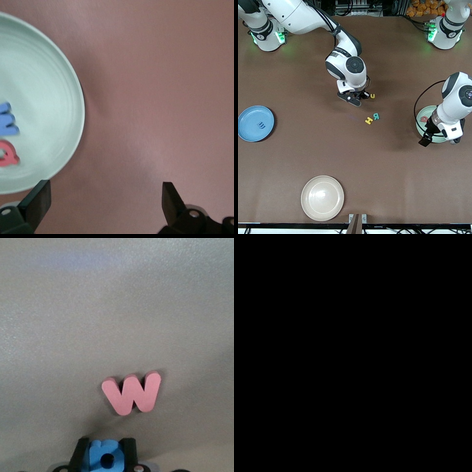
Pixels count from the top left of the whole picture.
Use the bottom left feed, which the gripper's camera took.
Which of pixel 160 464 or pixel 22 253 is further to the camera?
pixel 160 464

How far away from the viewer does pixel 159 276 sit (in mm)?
134

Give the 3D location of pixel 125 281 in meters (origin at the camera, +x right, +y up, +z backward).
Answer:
(0.005, 0.042, -0.134)

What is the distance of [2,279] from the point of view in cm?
13.4

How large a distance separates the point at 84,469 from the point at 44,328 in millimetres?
86

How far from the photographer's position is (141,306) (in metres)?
0.136

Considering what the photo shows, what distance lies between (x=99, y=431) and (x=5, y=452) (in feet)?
0.209

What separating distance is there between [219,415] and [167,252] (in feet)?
0.344

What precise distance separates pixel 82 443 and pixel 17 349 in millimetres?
71

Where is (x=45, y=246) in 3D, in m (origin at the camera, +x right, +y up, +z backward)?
(-0.039, 0.060, -0.131)

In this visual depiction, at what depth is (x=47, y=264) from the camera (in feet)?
0.435

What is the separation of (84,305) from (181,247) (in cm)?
6.3

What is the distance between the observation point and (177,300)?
0.446 feet

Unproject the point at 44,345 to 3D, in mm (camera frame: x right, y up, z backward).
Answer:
(-43, 5, -140)

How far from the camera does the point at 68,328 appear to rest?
13.8 centimetres

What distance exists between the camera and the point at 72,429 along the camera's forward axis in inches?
5.85

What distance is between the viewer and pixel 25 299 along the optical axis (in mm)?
136

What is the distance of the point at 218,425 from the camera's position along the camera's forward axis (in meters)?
0.149

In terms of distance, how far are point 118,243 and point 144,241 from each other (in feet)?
0.048
